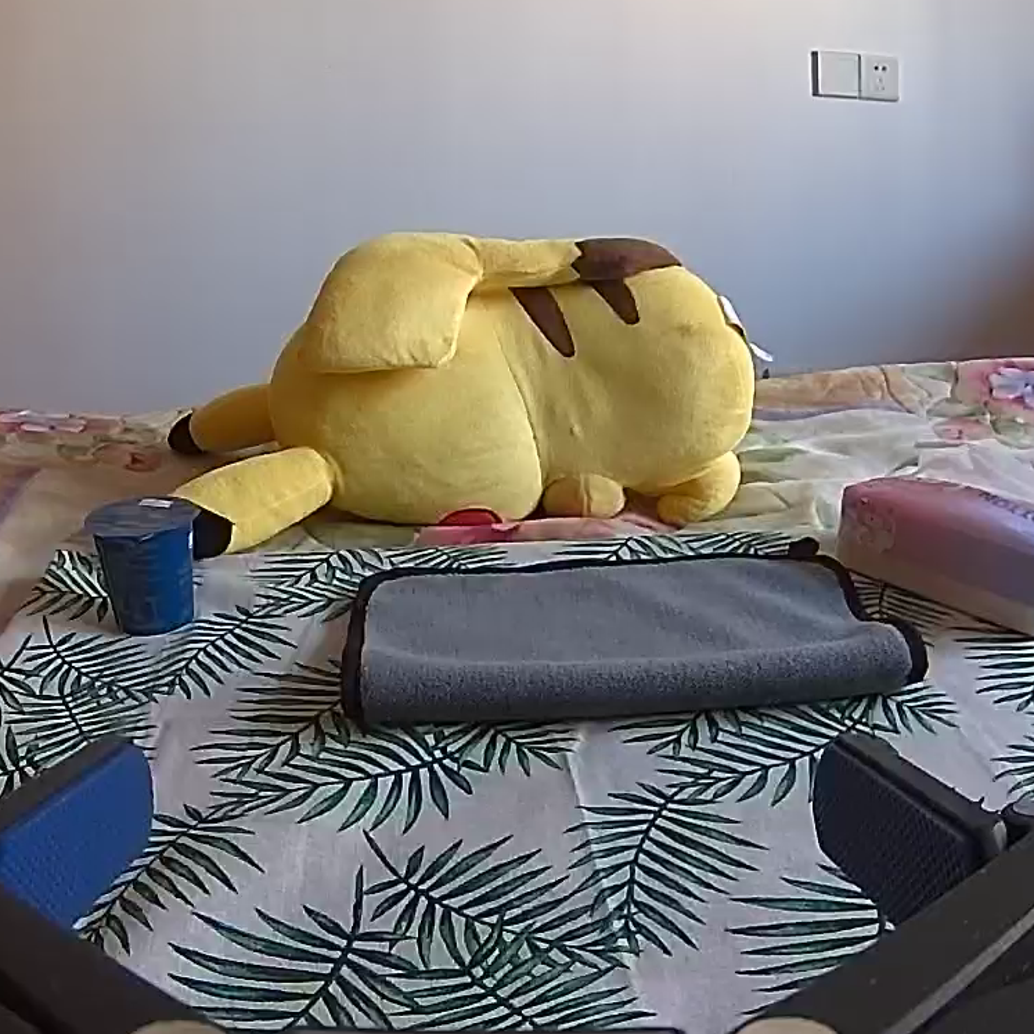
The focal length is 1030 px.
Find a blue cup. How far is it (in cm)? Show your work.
Position in the image: (146, 550)
Endpoints: (142, 499), (142, 634)
Span in pixels = 634 - 499 = 135 px
Real span: about 8.0 cm
Depth = focal length * real span / span in pixels = 1030 * 8.0 / 135 = 61.0 cm
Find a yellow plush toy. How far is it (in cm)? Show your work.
Position in the image: (446, 375)
Endpoints: (453, 235), (468, 507)
Span in pixels = sqrt((468 - 453)^2 + (507 - 235)^2) = 272 px
Real span: about 21.4 cm
Depth = focal length * real span / span in pixels = 1030 * 21.4 / 272 = 81.0 cm
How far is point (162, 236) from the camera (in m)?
1.74
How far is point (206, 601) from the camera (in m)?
0.62
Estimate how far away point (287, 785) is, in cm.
43.2
